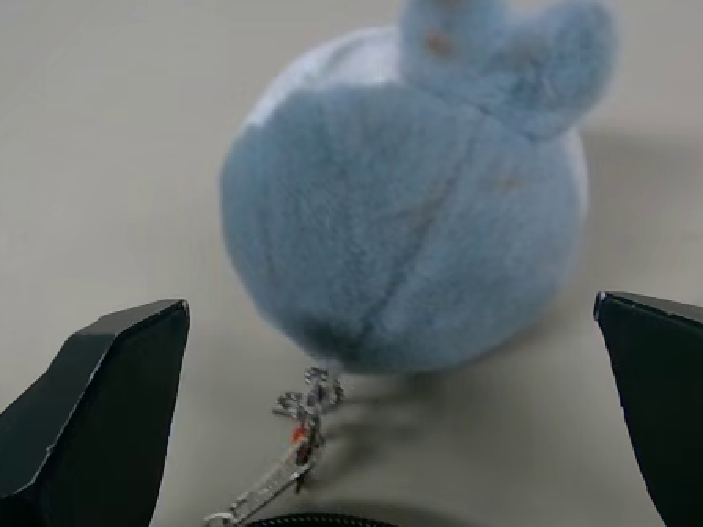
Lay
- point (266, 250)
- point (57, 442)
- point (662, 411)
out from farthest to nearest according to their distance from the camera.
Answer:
1. point (266, 250)
2. point (662, 411)
3. point (57, 442)

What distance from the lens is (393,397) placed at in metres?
0.150

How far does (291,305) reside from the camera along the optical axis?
4.78 inches

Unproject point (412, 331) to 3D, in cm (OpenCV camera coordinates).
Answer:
(1.1, 1.3, 11.7)

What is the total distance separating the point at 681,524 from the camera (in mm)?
82

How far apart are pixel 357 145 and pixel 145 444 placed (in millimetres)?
57

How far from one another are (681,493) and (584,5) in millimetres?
72

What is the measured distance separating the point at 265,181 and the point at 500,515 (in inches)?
3.21

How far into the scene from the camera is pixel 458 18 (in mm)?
98

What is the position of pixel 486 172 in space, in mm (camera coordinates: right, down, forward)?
(22, -15, 104)

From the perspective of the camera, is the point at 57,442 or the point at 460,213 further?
the point at 460,213

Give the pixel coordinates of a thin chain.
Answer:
[283,466]

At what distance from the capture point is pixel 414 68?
0.103m

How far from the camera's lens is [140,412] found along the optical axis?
80mm

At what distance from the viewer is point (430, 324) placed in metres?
0.116

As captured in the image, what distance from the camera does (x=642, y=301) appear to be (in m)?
0.095

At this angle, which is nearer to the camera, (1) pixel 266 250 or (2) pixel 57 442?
(2) pixel 57 442

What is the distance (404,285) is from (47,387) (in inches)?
2.44

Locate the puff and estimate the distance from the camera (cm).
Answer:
[409,197], 10.5 cm
